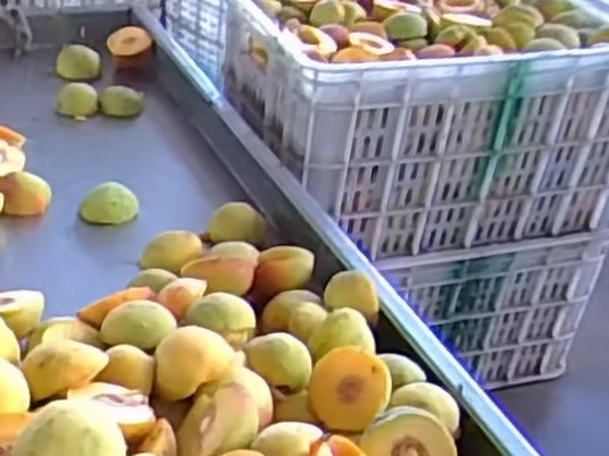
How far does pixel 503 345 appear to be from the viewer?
57.02 inches

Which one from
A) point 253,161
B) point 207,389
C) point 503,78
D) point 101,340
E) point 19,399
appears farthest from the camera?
point 503,78

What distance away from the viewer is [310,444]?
0.53m

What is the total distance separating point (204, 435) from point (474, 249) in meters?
0.80

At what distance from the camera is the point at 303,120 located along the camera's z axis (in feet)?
3.38

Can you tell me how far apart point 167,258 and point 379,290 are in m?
0.23

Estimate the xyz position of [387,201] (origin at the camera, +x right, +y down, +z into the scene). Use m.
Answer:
(0.108, -0.034, 1.125)

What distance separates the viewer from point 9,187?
35.04 inches

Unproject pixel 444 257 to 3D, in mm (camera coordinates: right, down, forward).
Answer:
(201, 43, 1244)

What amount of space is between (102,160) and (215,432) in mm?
628

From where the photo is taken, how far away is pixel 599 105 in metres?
1.20

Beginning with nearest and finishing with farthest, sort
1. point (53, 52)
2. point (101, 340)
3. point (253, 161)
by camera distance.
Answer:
1. point (101, 340)
2. point (253, 161)
3. point (53, 52)

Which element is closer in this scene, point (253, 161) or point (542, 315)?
point (253, 161)

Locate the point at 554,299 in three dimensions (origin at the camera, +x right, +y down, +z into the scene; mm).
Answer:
(411, 120, 1432)

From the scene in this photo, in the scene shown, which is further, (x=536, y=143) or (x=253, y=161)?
(x=536, y=143)

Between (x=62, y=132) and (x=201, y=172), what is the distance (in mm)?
202

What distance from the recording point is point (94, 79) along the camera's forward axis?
124.5 centimetres

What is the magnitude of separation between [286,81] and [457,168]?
268mm

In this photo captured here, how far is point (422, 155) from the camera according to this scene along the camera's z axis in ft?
3.62

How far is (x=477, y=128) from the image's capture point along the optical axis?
1120 millimetres

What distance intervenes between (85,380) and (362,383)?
206 mm

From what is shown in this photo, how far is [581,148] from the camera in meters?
1.25

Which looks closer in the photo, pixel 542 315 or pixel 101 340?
pixel 101 340
